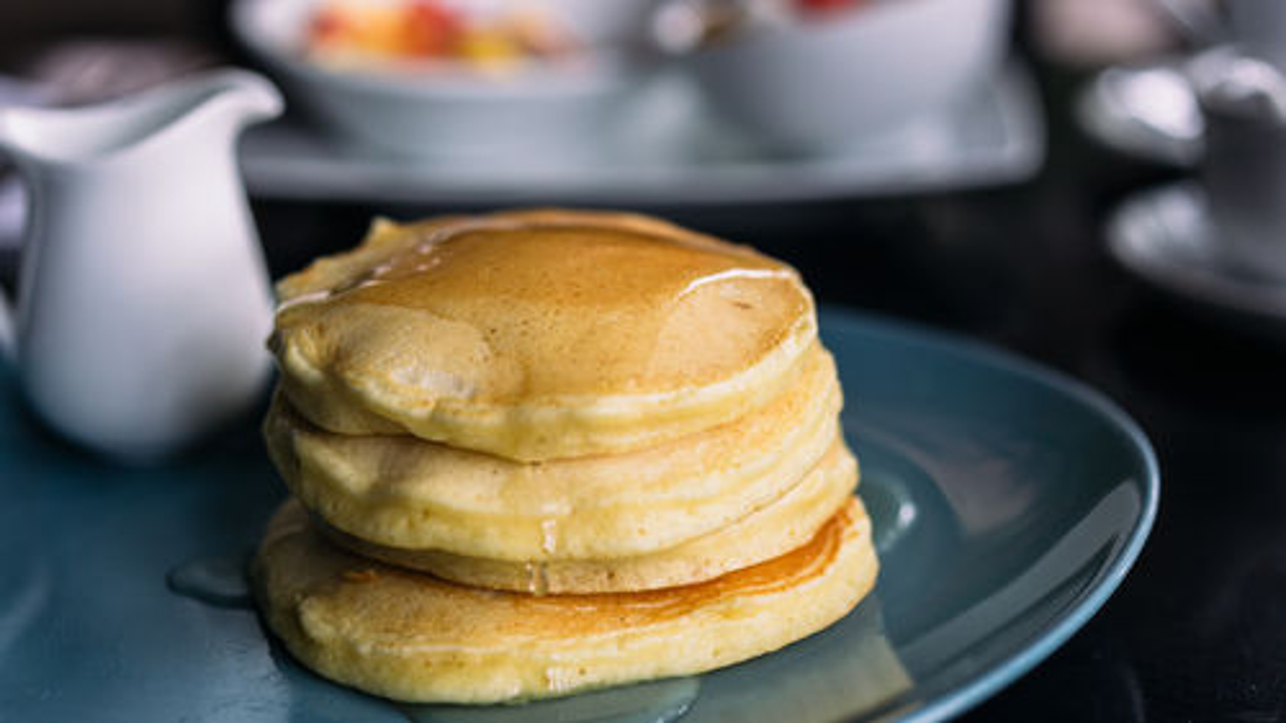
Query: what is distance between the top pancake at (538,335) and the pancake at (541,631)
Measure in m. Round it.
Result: Around 0.05 m, point to point.
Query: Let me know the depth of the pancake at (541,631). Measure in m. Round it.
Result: Depth: 0.38 m.
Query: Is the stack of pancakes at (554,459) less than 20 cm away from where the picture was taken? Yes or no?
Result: No
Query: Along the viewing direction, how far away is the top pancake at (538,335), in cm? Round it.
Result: The camera is 38 cm from the top pancake at (538,335).
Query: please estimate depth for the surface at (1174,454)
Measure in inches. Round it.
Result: 19 in from the camera.
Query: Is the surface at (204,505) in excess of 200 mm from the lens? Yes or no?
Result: Yes
